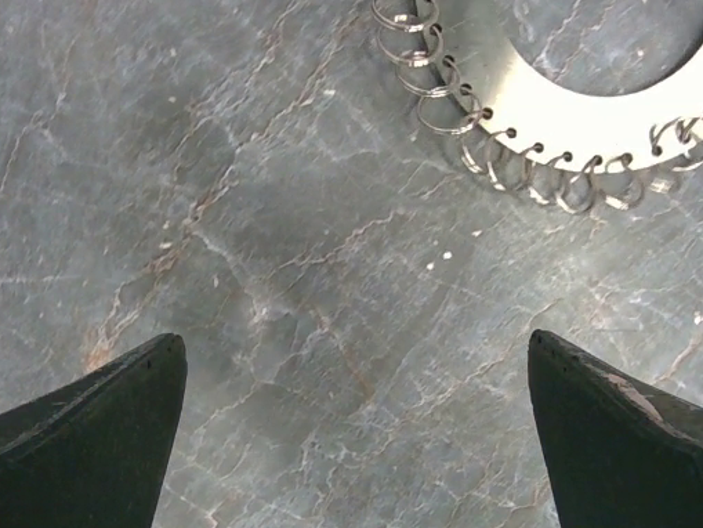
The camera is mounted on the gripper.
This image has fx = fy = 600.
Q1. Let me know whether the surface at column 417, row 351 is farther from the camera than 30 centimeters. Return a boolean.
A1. false

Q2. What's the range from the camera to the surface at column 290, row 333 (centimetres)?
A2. around 22.1 centimeters

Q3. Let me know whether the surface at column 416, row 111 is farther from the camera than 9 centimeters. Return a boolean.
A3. true

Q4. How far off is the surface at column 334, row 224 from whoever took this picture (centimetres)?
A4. around 21.7 centimeters

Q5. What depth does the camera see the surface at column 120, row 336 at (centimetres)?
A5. around 21.8 centimeters

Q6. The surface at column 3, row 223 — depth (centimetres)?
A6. around 21.0 centimeters

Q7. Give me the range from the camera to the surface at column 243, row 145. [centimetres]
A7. around 21.2 centimeters

